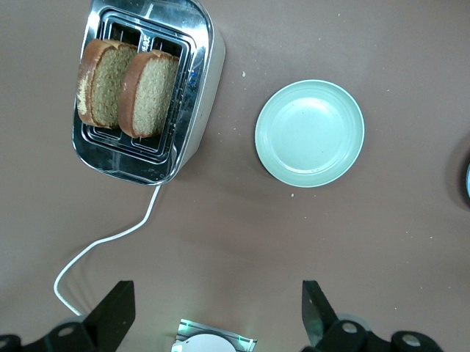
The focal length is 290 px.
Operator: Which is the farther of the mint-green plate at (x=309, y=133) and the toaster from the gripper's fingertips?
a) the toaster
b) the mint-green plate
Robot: b
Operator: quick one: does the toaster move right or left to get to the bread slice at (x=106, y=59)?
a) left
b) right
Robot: a
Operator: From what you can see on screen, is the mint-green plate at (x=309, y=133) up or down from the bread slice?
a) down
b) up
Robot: a
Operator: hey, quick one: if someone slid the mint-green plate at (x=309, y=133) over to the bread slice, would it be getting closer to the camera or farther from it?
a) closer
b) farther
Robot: a
